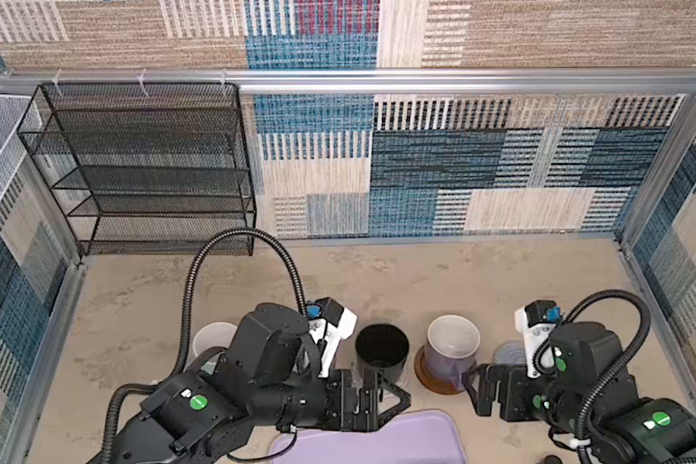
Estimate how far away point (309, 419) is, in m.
0.61
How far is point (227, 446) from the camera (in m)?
0.52
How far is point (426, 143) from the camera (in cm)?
109.5
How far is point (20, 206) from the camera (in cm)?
107.3
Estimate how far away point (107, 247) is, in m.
1.24
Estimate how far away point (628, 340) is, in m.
1.07
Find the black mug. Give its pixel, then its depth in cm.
(376, 339), 94.2 cm
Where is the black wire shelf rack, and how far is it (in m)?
(135, 168), 1.114 m
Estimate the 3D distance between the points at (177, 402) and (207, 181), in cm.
72.0
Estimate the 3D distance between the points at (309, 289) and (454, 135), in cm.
40.2
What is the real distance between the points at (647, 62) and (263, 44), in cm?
64.0
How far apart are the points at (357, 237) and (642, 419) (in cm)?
79.8
